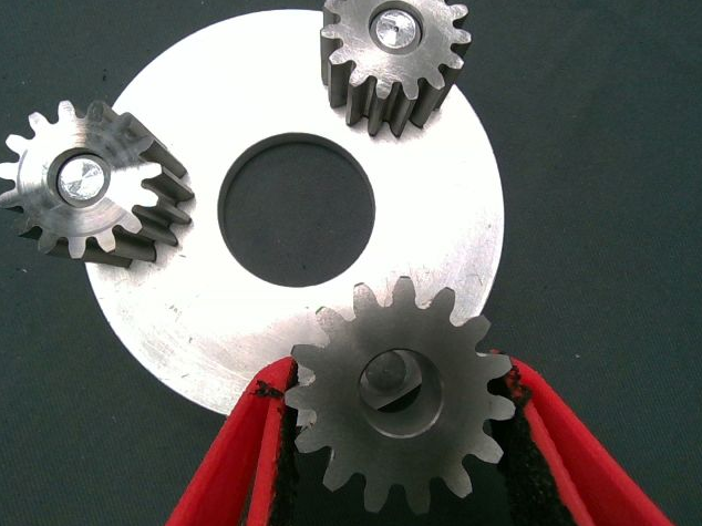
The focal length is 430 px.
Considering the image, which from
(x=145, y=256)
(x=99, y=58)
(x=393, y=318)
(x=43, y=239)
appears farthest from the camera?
(x=99, y=58)

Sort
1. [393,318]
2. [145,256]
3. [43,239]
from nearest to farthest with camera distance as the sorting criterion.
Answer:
[393,318], [43,239], [145,256]

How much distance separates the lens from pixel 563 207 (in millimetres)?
153

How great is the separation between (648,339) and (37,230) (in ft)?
0.65

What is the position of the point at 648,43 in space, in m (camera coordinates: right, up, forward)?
(0.116, 0.085, 0.161)

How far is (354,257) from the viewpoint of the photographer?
0.478 ft

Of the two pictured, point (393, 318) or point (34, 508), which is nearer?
point (393, 318)

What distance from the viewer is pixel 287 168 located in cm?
14.8

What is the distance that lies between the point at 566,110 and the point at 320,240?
0.10m

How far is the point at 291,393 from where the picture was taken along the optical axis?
0.254 feet

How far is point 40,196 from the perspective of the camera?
0.11m

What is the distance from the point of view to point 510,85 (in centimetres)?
15.6

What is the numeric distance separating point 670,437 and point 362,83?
160mm

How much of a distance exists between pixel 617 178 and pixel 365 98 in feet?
0.33

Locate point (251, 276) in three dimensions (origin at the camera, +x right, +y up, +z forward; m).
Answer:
(-0.032, -0.004, 0.139)

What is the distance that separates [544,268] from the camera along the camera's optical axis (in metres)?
0.15

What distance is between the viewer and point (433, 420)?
0.08 metres

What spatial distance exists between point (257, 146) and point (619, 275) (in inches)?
5.38

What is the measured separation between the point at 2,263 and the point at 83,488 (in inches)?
3.11

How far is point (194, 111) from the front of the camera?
14.2 centimetres

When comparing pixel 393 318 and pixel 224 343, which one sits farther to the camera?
pixel 224 343

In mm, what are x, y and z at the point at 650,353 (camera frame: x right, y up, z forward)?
(107, -33, 150)

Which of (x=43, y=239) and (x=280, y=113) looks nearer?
(x=43, y=239)
